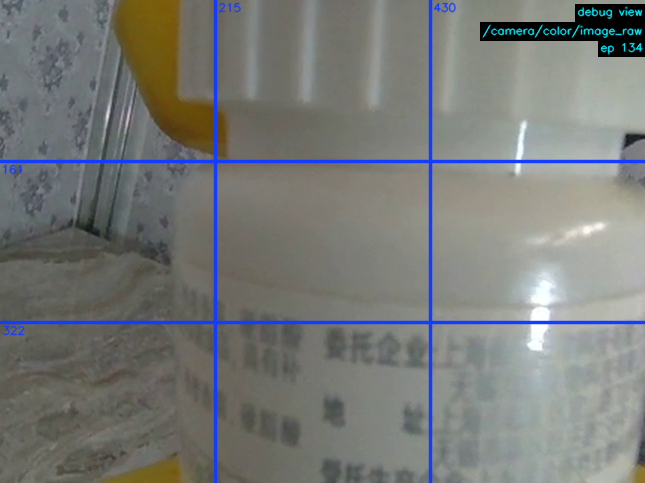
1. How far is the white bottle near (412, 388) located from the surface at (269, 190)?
0.8 inches
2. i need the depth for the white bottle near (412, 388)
1.8 inches
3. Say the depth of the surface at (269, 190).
1.9 inches
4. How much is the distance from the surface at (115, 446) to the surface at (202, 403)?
14.3 inches
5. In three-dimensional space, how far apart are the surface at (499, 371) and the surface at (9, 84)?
23.2 inches
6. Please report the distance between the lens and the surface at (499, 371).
1.7 inches
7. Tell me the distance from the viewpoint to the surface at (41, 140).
23.6 inches
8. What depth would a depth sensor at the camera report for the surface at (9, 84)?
21.2 inches
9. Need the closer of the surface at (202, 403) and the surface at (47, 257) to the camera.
the surface at (202, 403)
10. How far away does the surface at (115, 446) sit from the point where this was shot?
14.9 inches
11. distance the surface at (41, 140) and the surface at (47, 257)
4.6 inches
